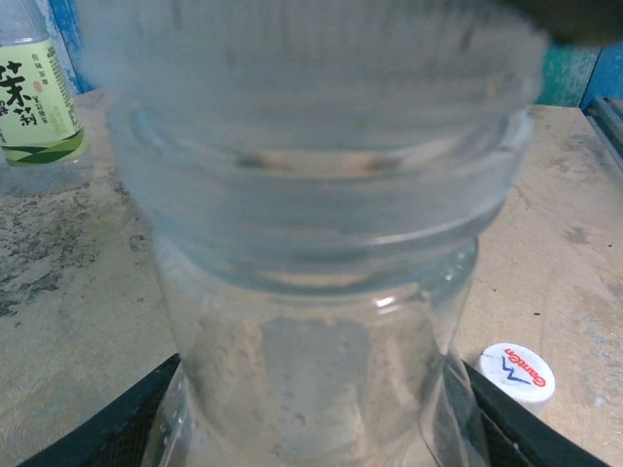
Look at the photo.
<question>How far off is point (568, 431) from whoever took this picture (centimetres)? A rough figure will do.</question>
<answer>16</answer>
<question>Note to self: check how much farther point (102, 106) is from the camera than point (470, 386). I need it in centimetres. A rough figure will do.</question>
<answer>48</answer>
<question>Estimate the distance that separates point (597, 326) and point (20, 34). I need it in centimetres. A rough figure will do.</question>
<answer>41</answer>
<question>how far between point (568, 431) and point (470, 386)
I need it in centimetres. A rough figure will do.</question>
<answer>13</answer>
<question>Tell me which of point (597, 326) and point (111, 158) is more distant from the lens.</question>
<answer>point (111, 158)</answer>
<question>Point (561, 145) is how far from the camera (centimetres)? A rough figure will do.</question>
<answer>41</answer>
